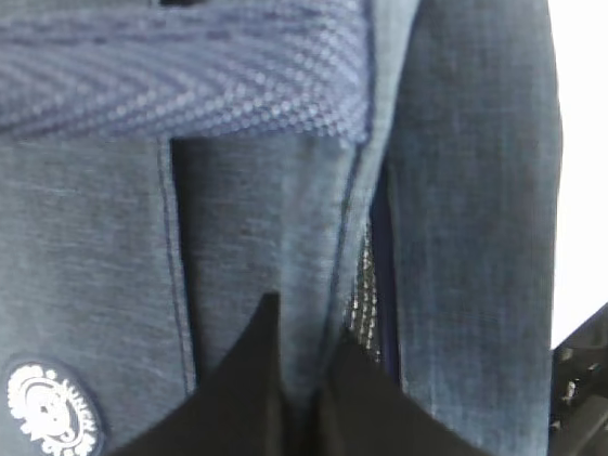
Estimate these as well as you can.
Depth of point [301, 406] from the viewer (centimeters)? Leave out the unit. 8.6
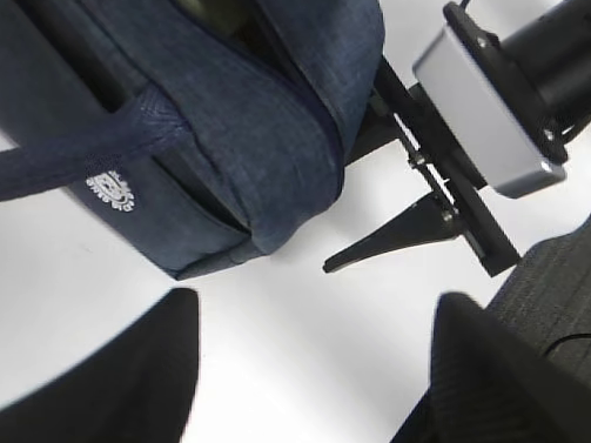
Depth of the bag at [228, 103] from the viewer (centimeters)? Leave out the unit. 17.8
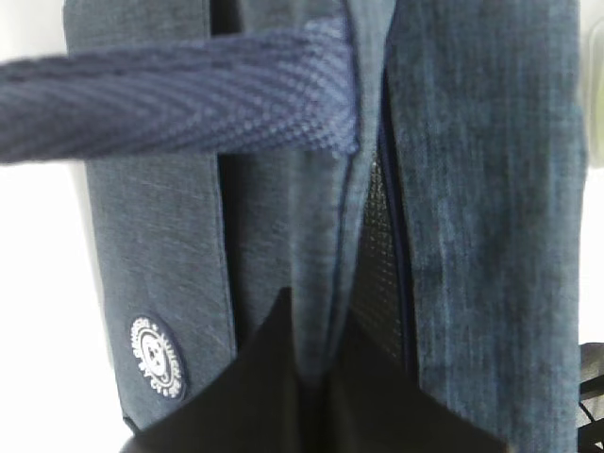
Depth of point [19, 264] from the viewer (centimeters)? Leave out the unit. 27.2
